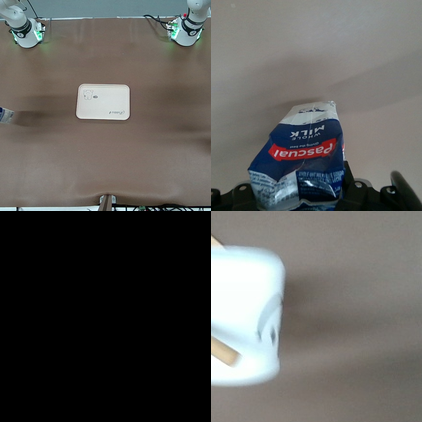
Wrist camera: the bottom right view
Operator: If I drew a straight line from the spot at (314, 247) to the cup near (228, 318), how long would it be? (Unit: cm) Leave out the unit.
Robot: 33.0
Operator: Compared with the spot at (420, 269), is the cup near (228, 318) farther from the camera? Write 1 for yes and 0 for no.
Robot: 0
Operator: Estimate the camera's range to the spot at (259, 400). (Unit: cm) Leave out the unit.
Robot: 54.1
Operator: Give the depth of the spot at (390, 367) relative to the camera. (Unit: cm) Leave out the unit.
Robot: 56.0
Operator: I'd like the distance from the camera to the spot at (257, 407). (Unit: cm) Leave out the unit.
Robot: 54.0
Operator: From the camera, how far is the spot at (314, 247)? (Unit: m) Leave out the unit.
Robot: 0.552
